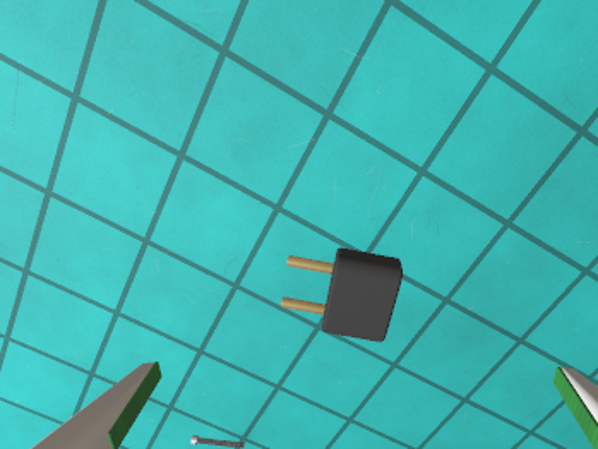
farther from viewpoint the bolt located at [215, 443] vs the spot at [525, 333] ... bolt located at [215, 443]
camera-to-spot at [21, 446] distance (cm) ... 23.2
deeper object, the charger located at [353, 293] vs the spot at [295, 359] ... spot at [295, 359]
